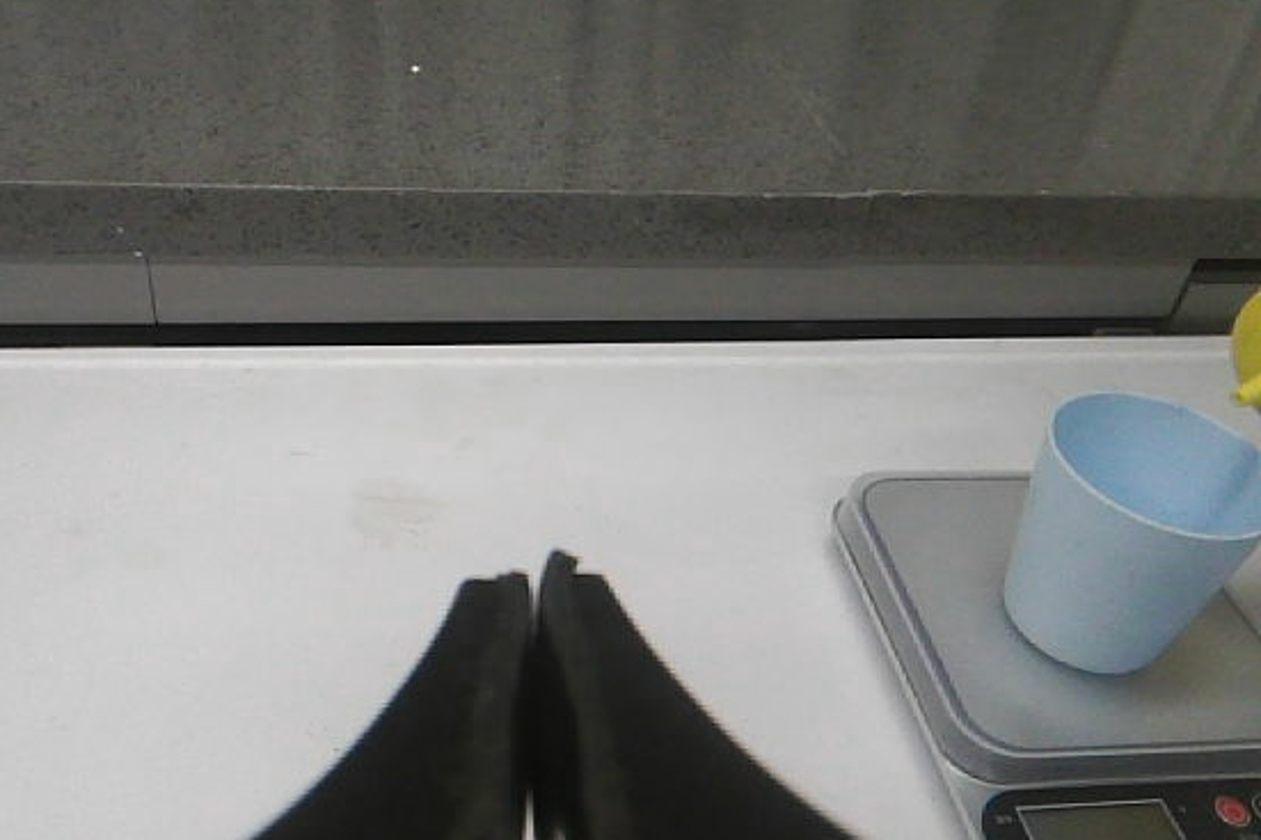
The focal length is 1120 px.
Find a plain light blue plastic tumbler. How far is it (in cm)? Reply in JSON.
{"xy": [1106, 532], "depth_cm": 36.8}
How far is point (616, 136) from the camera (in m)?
0.619
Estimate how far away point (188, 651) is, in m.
0.436
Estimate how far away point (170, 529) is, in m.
0.487
